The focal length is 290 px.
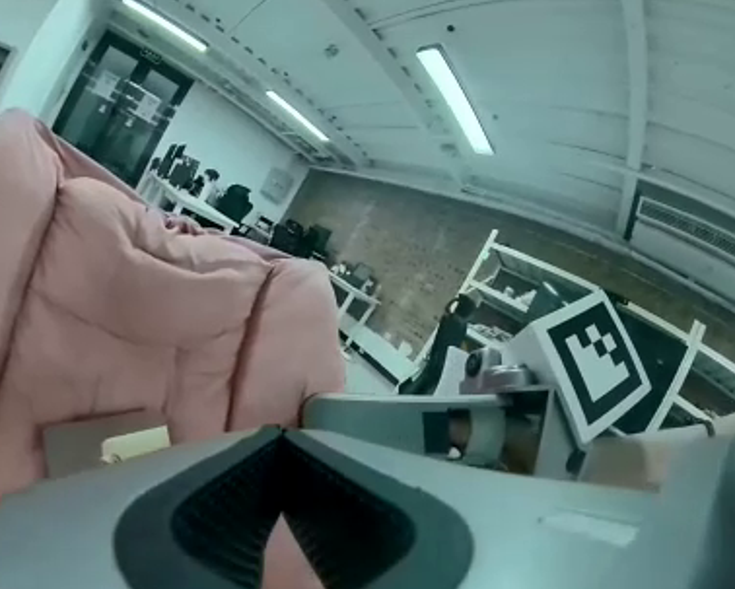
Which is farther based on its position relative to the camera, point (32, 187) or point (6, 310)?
point (32, 187)

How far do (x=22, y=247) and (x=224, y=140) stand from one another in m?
5.184

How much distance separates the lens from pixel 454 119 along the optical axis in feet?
10.127

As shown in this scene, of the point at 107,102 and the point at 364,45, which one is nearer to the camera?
the point at 364,45

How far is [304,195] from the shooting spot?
5.352m

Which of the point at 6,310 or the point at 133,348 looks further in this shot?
the point at 133,348

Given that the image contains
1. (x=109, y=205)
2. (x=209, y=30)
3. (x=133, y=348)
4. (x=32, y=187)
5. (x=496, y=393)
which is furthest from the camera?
(x=209, y=30)

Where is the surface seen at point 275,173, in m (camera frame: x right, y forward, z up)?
(-1.625, 4.998, 2.264)

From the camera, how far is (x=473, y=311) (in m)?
1.973

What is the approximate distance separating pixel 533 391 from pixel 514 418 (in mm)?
22

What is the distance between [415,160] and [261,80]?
8.553ft

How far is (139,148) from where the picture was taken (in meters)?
3.532

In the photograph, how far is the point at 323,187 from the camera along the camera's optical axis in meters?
5.586

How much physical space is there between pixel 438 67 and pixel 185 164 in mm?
2748

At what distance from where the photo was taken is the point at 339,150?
15.730 feet

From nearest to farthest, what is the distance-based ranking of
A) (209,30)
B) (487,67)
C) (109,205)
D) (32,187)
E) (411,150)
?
(32,187)
(109,205)
(487,67)
(209,30)
(411,150)

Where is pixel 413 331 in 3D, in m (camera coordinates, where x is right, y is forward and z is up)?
(0.605, 3.948, -0.481)

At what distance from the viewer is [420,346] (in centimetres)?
382.8

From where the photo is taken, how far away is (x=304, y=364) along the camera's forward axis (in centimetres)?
46.9

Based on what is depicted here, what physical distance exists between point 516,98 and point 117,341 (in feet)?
10.469

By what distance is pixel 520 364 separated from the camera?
163 millimetres

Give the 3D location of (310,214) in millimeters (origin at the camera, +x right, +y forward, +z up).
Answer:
(-1003, 5176, 1465)

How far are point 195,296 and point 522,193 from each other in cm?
424.6
